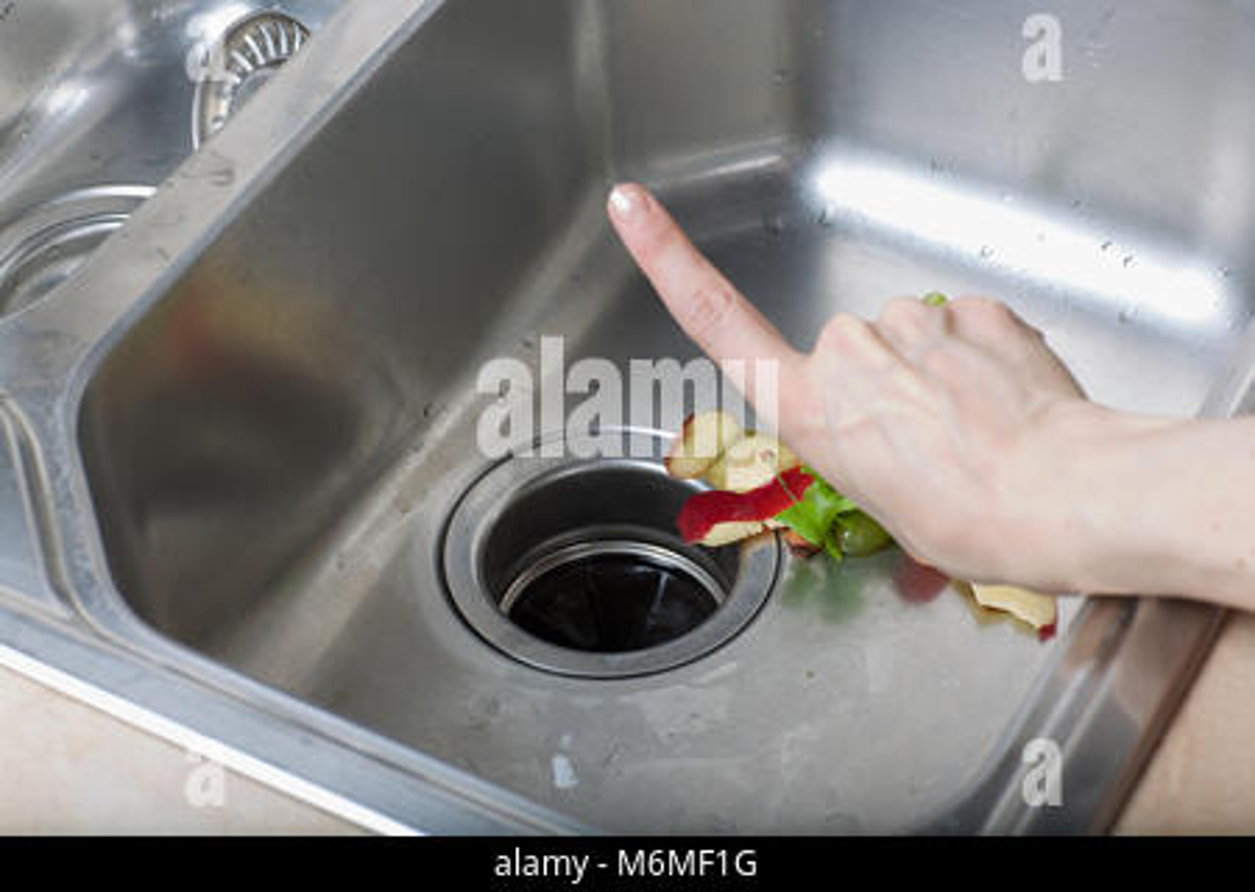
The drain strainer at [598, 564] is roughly 11.0 cm across.
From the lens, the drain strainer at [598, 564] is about 84.4 cm away.
